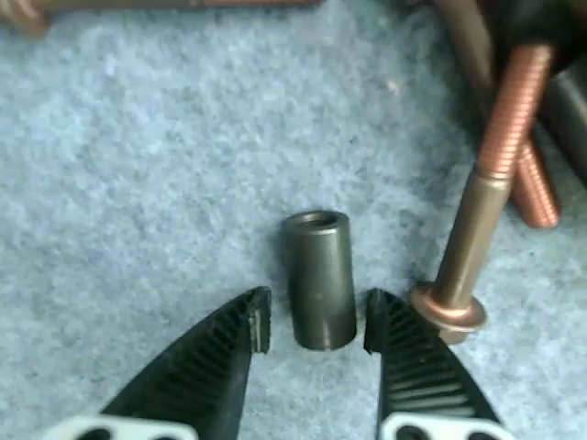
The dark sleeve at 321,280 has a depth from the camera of 10.5 cm.
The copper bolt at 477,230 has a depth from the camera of 10.1 cm.
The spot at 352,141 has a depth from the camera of 10.8 cm.
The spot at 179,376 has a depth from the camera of 8.6 cm.
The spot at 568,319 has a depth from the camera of 12.4 cm.
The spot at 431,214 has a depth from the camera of 11.4 cm.
